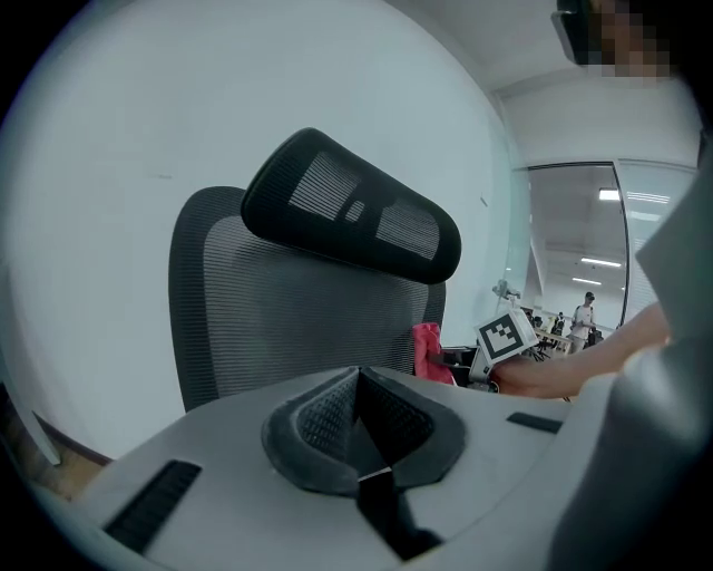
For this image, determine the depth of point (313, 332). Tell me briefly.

Looks like 9.4 inches.

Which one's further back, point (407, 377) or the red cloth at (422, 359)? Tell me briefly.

The farther one is the red cloth at (422, 359).

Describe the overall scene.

A wide fisheye view from a gripper shows a mesh office chair in front of a plain wall. To the right, an arm reaches in beside a second device with a black-and-white square marker, near something pinkish-red. Beyond a glass partition, a person stands in a bright office area.

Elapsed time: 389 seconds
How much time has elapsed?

389 seconds

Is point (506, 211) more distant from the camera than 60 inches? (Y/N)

N

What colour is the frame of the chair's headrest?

Black

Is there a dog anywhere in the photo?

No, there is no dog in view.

